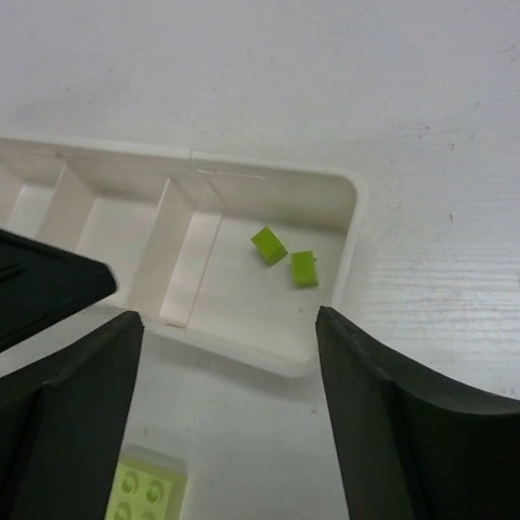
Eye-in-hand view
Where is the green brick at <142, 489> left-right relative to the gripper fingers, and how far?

Roughly 5.0 cm left for the green brick at <142, 489>.

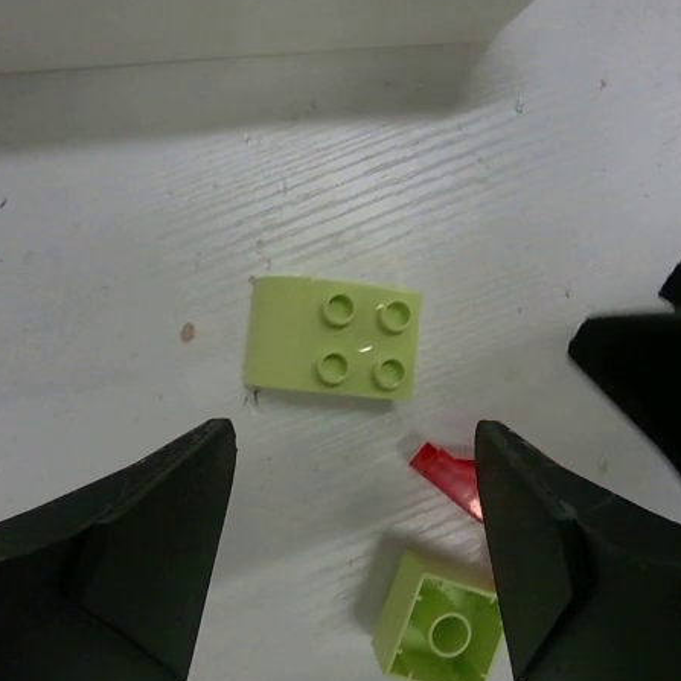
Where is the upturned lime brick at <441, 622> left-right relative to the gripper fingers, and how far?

Roughly 2.2 cm right for the upturned lime brick at <441, 622>.

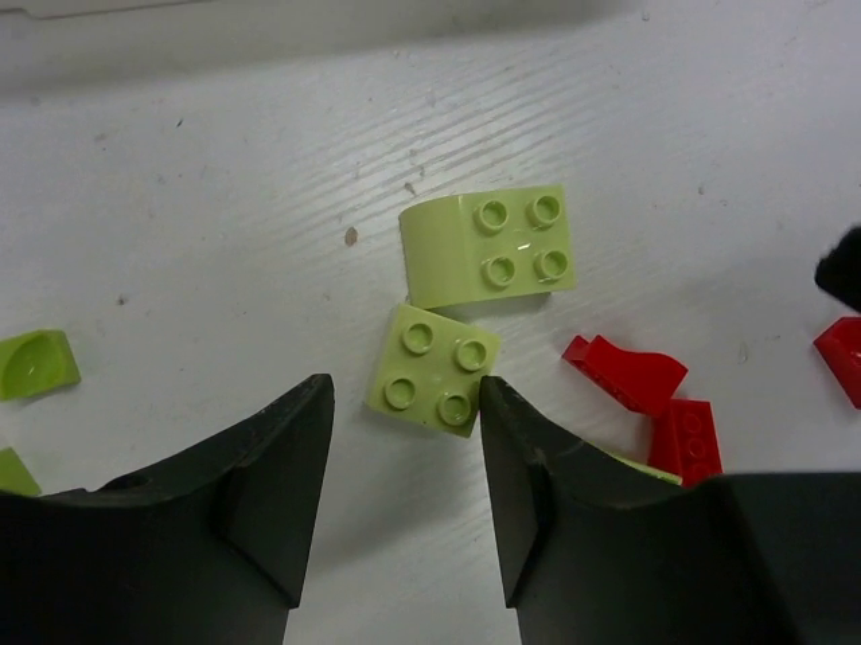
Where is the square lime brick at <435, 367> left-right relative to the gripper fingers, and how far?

Roughly 0.6 cm right for the square lime brick at <435, 367>.

